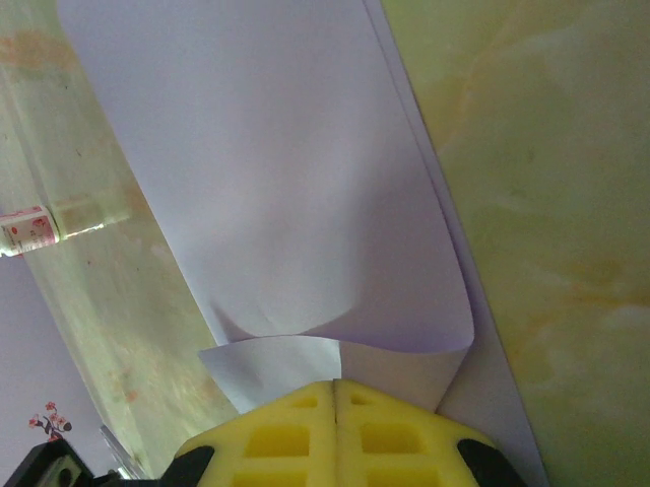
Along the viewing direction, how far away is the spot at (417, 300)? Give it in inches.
I'd say 2.7 in.

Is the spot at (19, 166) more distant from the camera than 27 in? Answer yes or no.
no

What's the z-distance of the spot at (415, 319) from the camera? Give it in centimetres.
6.9 cm.

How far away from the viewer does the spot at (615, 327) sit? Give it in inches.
It's roughly 1.8 in from the lens.

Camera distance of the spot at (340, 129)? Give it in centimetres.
I'd estimate 6.6 cm.

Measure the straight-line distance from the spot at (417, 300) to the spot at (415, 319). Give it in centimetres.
Straight line: 0.4 cm.

